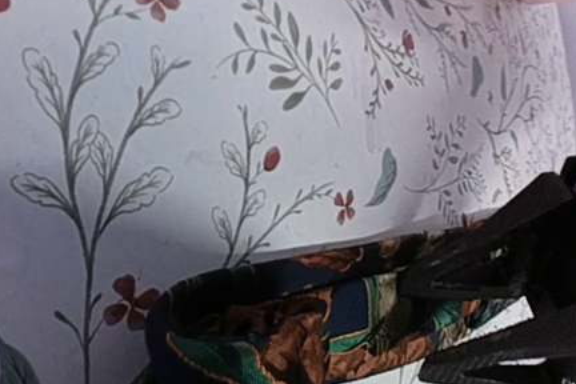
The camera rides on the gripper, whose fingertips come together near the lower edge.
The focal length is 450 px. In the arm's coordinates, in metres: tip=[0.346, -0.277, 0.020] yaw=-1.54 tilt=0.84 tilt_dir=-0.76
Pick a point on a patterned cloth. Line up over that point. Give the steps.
Patterned cloth: at (355, 326)
Going straight down, the gripper lands at: (181, 353)
Gap right in the picture ≈ 0.064 m
Gap up in the picture ≈ -0.004 m
Picture right, in the arm's axes = (cos(yaw), sin(yaw)) = (cos(-1.54), sin(-1.54)) = (0.031, -1.000)
Picture up, in the arm's axes = (-sin(yaw), cos(yaw)) = (1.000, 0.031)
Move = gap right · picture right + gap up · picture up = 0.064 · (0.031, -1.000) + (-0.004) · (1.000, 0.031) = (-0.002, -0.064) m
Goal = tip + move = (0.346, -0.277) + (-0.002, -0.064) = (0.344, -0.341) m
Length of the move = √((-0.002)² + (-0.064)²) = 0.064 m
Already lined up (within 0.02 m)? 0.064 ≥ 0.02, so no
